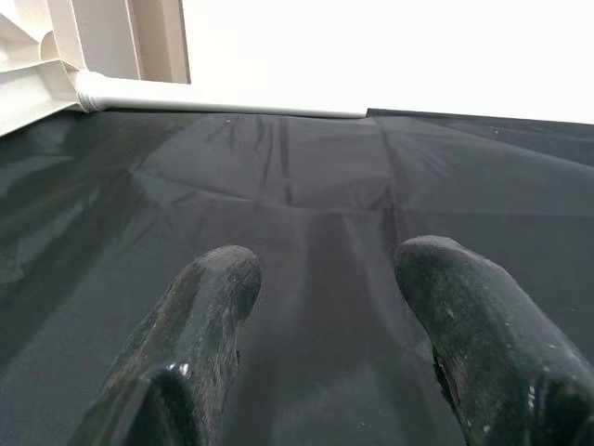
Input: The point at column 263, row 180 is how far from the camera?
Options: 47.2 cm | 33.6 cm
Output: 33.6 cm
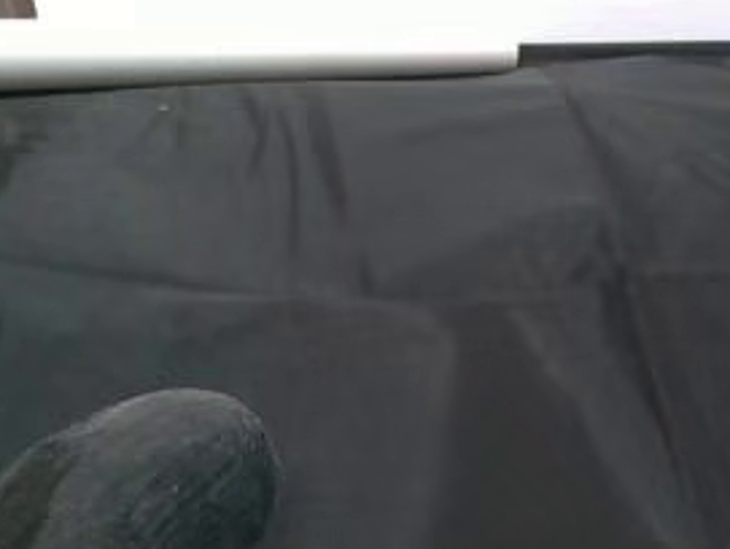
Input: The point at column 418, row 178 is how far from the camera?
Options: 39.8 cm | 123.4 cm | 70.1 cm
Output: 39.8 cm
